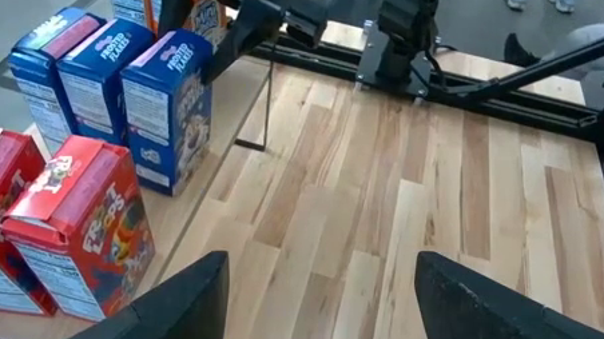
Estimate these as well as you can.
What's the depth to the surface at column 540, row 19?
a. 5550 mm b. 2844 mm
b
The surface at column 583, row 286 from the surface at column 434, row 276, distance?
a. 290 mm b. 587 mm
b
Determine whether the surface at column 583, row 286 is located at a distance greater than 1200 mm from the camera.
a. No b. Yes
a
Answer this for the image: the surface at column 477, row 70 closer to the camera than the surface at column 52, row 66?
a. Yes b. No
b
